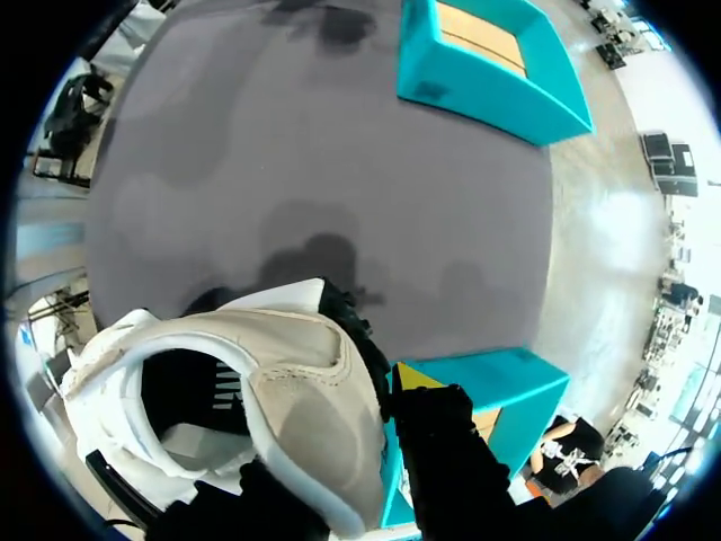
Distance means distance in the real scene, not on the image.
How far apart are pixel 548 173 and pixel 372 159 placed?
35.8cm

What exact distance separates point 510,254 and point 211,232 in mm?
469

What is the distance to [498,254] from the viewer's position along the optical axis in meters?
0.354

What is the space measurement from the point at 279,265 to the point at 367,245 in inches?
4.73

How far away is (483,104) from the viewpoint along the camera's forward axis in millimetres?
251

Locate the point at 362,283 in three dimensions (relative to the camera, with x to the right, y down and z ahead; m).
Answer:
(-0.019, 0.008, 0.320)

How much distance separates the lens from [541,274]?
0.383 meters

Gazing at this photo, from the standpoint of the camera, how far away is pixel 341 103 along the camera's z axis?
0.267 meters

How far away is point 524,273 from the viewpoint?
372 millimetres

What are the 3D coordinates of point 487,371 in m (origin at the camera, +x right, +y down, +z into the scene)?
(0.171, 0.145, 0.318)

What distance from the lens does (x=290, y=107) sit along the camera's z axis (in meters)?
0.254

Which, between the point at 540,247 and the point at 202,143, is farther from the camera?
the point at 540,247

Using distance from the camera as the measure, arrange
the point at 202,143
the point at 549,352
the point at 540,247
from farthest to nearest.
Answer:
1. the point at 549,352
2. the point at 540,247
3. the point at 202,143

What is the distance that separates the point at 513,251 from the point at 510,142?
20.0 cm

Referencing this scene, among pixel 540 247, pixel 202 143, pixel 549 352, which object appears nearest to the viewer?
pixel 202 143

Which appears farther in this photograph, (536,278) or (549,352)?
(549,352)

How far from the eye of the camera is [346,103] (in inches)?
10.55

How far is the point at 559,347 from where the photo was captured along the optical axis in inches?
20.87

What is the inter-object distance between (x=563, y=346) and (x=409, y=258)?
632 mm

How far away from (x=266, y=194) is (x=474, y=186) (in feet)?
0.990

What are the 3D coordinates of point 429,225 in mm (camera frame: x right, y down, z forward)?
(75, -72, 323)

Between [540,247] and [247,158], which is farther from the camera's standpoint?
[540,247]

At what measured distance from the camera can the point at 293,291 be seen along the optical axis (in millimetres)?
125
